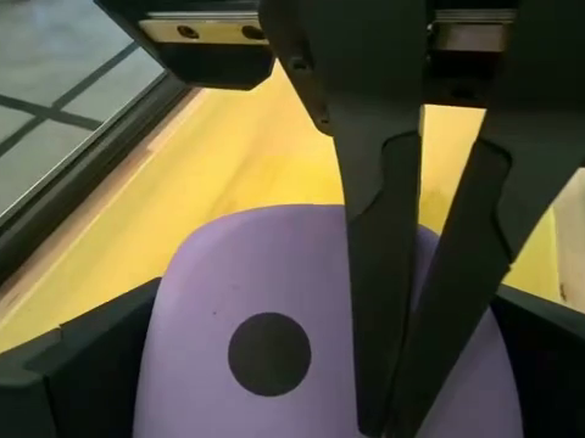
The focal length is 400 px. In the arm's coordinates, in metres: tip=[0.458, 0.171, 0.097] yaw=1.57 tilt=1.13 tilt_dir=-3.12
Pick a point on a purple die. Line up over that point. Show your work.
Purple die: at (249, 305)
Spot straight below the gripper: (322, 291)
Offset right in the image ~ -0.016 m
Offset up in the image ~ -0.021 m
Image right, in the arm's axes = (cos(yaw), sin(yaw)) = (cos(1.57), sin(1.57)) = (0.001, 1.000)
Image up, in the arm's axes = (-sin(yaw), cos(yaw)) = (-1.000, 0.001)
Move = offset right * image right + offset up * image up = -0.016 * (0.001, 1.000) + (-0.021) * (-1.000, 0.001) = (0.021, -0.016) m
New position = tip + move = (0.458, 0.171) + (0.021, -0.016) = (0.479, 0.155) m
Distance to move = sqrt(0.021**2 + (-0.016)**2) = 0.026 m
Lined up to begin with (within 0.02 m)? 0.026 >= 0.02, so no
